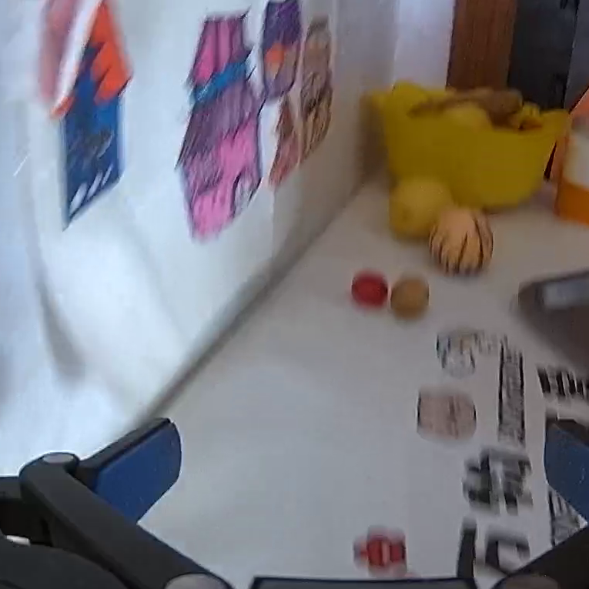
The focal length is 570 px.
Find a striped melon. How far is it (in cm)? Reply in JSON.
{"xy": [460, 241], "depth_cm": 43.6}
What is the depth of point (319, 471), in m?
0.26
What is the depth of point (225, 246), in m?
0.31
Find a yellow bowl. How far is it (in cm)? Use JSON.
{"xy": [466, 159], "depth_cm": 52.4}
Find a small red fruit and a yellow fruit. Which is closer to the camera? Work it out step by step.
Small red fruit: pixel (368, 289), depth ≈ 39.3 cm
Yellow fruit: pixel (418, 207), depth ≈ 47.9 cm
Depths: 39.3 < 47.9
Closer to the camera: small red fruit
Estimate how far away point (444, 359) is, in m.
0.35
